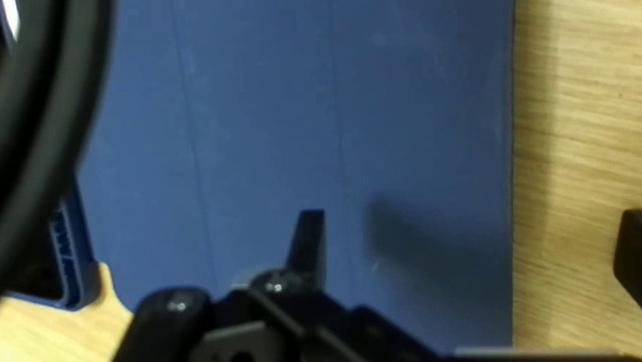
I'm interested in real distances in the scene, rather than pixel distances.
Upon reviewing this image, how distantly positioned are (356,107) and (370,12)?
0.030 meters

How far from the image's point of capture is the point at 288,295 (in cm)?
11.3

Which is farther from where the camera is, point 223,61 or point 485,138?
point 223,61

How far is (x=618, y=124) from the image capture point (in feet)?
0.487

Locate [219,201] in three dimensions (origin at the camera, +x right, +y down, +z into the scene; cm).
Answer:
(-4.0, 0.8, 22.0)

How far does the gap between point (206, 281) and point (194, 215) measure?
3.0cm

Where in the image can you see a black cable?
[31, 125]

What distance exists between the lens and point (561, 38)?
0.489 ft

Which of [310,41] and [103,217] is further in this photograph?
[103,217]

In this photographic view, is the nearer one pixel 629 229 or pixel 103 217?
pixel 629 229

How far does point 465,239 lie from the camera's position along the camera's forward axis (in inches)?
6.80

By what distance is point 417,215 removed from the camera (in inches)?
7.03

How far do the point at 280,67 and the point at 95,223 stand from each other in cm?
12.8

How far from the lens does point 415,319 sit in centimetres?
19.1

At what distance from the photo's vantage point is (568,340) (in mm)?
173

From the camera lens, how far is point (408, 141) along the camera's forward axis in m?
0.172

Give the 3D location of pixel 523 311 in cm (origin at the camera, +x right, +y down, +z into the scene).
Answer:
(6.8, 4.4, 17.8)

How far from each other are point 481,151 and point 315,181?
6.1cm
